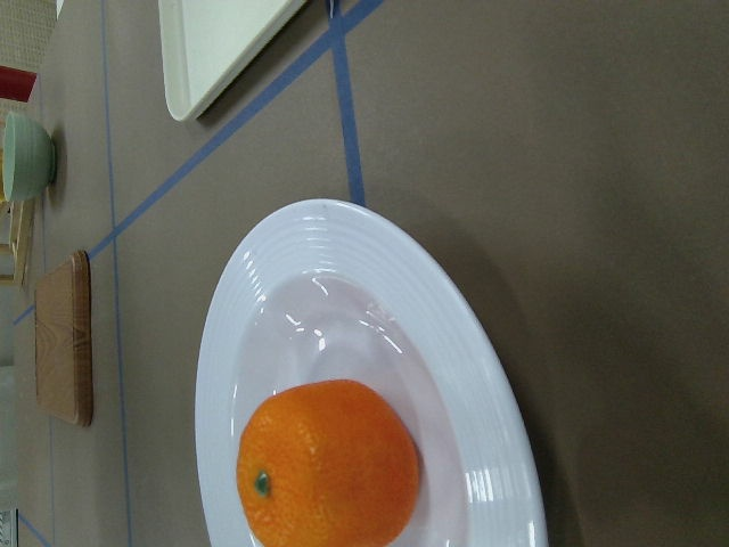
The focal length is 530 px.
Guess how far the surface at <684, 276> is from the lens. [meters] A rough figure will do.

Around 0.14 meters.

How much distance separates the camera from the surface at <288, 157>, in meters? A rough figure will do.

0.30 meters from the camera.

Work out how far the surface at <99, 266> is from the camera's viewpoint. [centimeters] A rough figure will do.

Estimated at 61 centimeters.

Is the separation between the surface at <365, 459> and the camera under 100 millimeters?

no

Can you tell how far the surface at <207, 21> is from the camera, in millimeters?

I'd say 372 millimeters.

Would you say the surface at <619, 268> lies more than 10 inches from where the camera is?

no

